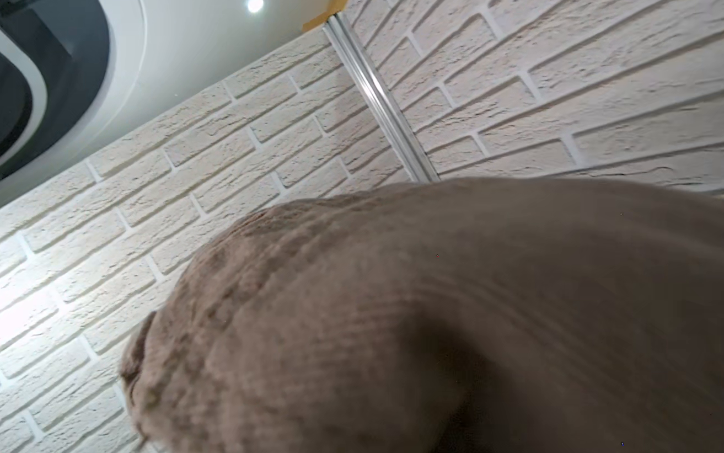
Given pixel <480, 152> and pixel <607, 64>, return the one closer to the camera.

pixel <607, 64>

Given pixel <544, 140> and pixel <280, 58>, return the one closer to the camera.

pixel <544, 140>

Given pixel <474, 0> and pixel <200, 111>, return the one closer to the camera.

pixel <474, 0>

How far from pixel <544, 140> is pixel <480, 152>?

4.8 inches

